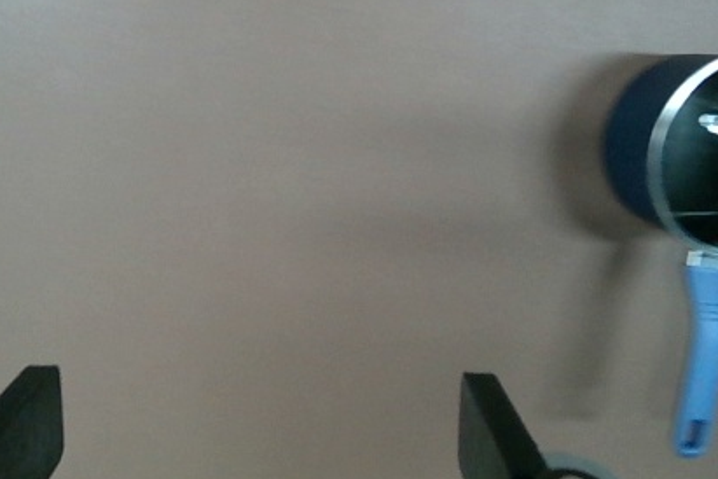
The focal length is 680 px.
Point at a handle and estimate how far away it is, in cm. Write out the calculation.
Pixel: (708, 273)
Edges: (698, 456), (712, 257)
Size in the image = √((712 − 698)² + (456 − 257)²) = 199 px
Physical size ≈ 16.6 cm
Distance from the camera = focal length × physical size ÷ size in the image = 680 × 16.6 ÷ 199 = 56.7 cm
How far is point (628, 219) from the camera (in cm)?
63.0
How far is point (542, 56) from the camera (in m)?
0.59
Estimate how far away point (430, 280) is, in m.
0.62
